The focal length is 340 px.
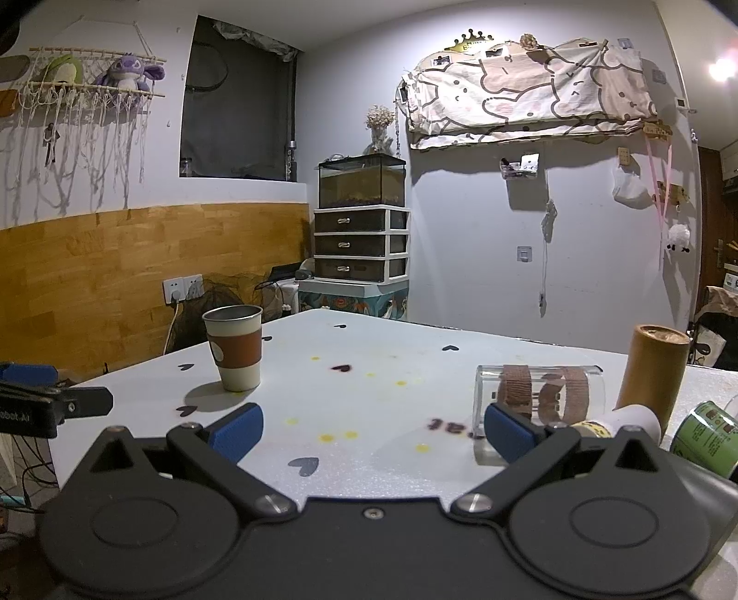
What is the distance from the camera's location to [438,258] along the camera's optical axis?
1.276 metres

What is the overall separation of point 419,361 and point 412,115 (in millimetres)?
1025

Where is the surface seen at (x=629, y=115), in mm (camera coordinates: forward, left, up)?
(716, -802, 648)

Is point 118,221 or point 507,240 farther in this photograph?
point 507,240

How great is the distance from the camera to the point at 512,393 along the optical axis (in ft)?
0.924

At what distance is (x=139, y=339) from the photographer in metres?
0.953

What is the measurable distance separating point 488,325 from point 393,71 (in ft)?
3.659

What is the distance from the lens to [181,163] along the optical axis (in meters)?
1.030

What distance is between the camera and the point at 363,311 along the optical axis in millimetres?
1151

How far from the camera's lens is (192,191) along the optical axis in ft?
3.461

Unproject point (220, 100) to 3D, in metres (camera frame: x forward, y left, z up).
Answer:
(1.112, 0.654, 0.920)

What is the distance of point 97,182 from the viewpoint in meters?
0.743

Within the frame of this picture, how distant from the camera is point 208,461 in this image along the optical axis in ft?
0.223

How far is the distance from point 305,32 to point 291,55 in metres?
0.181

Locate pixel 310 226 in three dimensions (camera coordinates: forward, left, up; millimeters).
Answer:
(1579, 316, 446)

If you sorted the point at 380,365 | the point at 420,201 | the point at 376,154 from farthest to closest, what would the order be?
the point at 420,201
the point at 376,154
the point at 380,365

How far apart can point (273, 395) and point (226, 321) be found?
0.359 feet

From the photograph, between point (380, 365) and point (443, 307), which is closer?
point (380, 365)

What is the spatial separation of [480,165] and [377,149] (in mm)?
393

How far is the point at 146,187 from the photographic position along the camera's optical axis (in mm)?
900

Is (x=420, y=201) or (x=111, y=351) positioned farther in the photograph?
(x=420, y=201)

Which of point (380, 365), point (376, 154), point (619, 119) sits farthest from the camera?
point (376, 154)

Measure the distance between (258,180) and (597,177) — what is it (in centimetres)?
129.1
